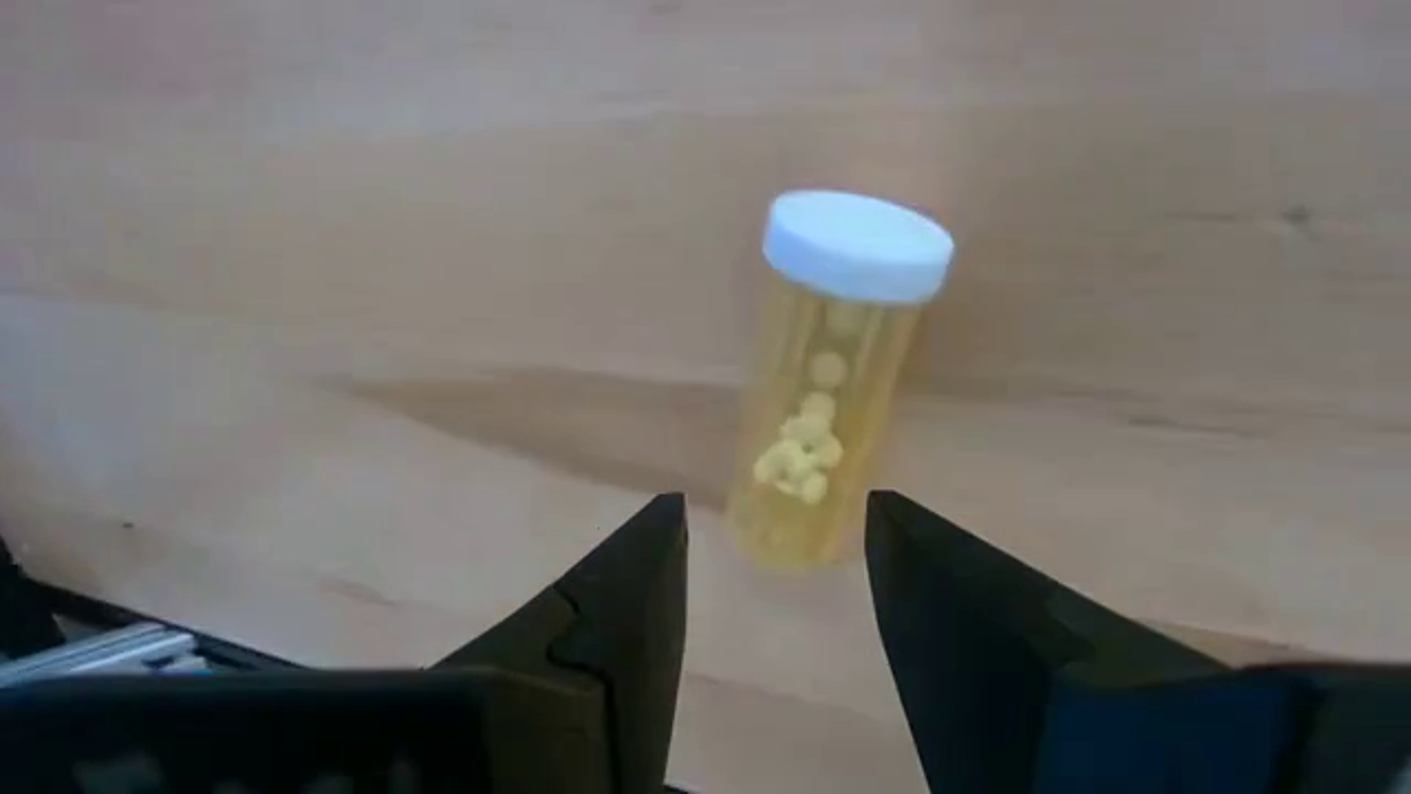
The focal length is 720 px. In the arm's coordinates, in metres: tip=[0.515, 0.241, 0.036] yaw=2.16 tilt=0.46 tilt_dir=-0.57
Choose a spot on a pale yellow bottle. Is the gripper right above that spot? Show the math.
Pale yellow bottle: at (821, 380)
Spot straight below the gripper: (830, 445)
Error right in the picture ≈ -0.002 m
Error up in the picture ≈ 0.013 m
Picture right, in the arm's axes = (cos(yaw), sin(yaw)) = (cos(2.16), sin(2.16)) = (-0.556, 0.831)
Picture up, in the arm's axes = (-sin(yaw), cos(yaw)) = (-0.831, -0.556)
Move = error right * picture right + error up * picture up = -0.002 * (-0.556, 0.831) + 0.013 * (-0.831, -0.556) = (-0.010, -0.009) m
New position = tip + move = (0.515, 0.241) + (-0.010, -0.009) = (0.505, 0.232) m
Length of the move = sqrt((-0.010)^2 + (-0.009)^2) = 0.013 m
Lined up (within 0.02 m)? 0.013 < 0.02, so yes
